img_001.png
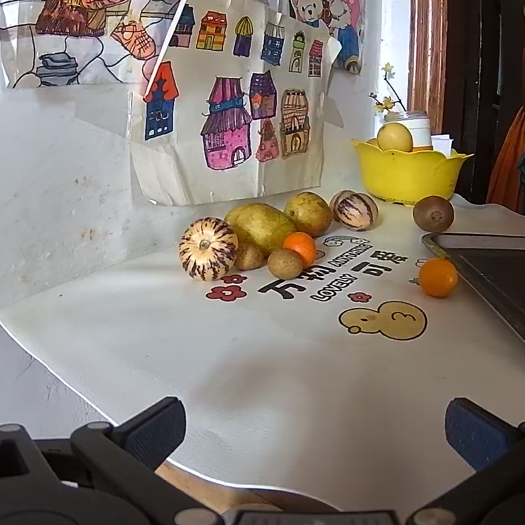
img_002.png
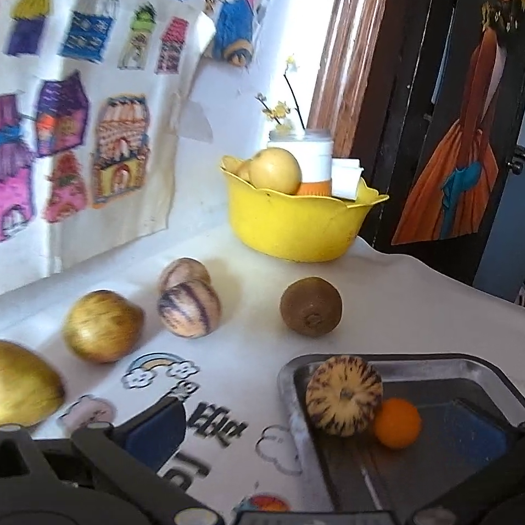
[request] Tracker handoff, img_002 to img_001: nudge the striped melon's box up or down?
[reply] Up
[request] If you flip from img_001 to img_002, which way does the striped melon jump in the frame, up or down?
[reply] Down
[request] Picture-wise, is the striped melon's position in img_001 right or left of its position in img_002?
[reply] Left
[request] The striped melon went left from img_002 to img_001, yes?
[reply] Yes
